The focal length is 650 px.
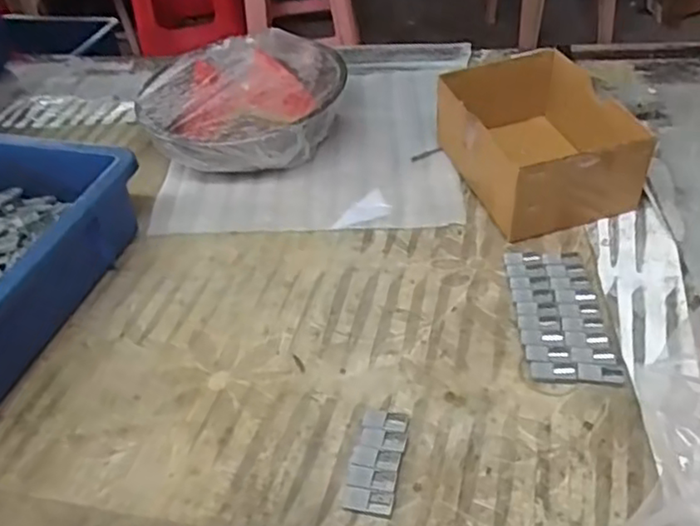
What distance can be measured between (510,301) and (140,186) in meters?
0.389

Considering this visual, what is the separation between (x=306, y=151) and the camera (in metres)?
0.629

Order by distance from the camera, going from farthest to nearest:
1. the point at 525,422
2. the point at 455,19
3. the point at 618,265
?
1. the point at 455,19
2. the point at 618,265
3. the point at 525,422

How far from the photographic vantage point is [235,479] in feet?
1.331

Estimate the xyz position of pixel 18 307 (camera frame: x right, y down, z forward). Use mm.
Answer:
(-234, 31, 459)

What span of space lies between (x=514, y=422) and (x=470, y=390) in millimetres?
35

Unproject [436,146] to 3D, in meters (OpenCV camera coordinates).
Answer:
(0.085, -0.114, 0.640)

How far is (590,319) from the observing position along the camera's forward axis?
46.1 cm

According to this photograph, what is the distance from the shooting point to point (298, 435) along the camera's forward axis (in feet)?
1.384

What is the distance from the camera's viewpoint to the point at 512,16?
2.427 metres

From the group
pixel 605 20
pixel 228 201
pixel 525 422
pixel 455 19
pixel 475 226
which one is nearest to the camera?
pixel 525 422

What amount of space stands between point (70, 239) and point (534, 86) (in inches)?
17.18

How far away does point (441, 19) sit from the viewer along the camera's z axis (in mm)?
2614

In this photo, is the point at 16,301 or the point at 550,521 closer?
the point at 550,521

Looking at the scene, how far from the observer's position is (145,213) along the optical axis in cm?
62.0

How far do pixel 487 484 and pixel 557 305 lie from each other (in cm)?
15.0

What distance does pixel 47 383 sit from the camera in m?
0.487

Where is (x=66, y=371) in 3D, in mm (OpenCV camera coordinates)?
(-215, 82, 494)

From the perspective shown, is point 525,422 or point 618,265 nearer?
point 525,422

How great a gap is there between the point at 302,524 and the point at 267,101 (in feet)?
1.330

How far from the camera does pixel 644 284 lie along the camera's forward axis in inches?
19.07

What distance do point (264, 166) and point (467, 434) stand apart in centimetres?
32.3

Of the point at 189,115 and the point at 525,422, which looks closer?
the point at 525,422
